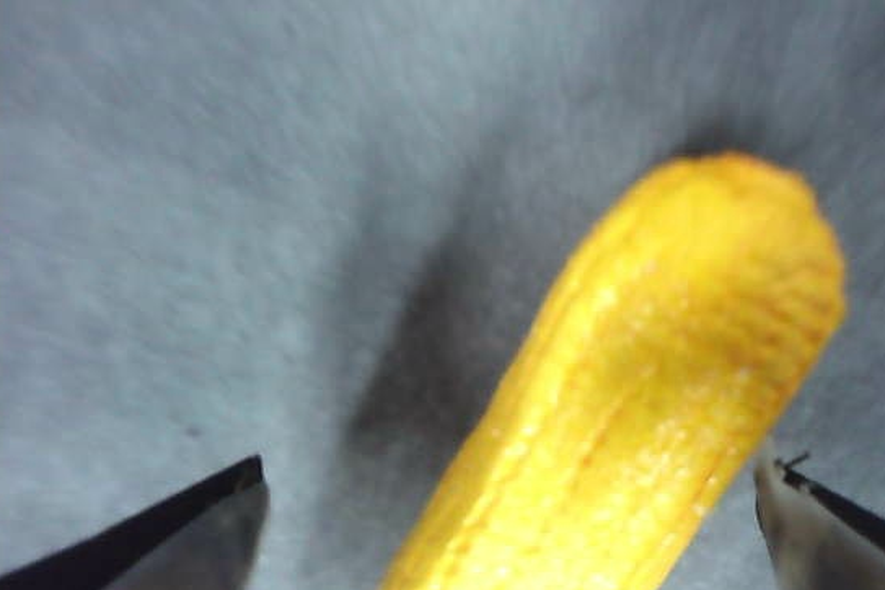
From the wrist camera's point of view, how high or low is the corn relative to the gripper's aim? 0.012 m up
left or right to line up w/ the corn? right
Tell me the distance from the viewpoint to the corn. roughly 0.113 m
